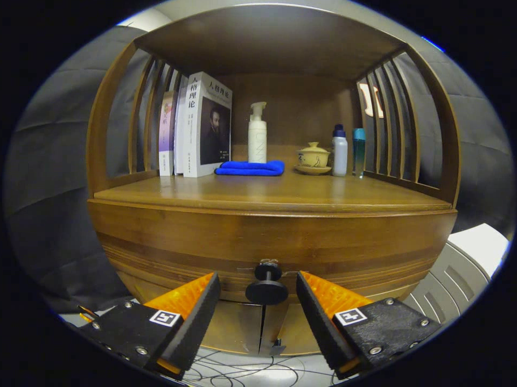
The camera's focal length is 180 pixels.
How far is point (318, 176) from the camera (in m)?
0.373
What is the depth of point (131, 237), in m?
0.175
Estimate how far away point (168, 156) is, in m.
0.347
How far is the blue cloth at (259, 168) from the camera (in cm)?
37.1
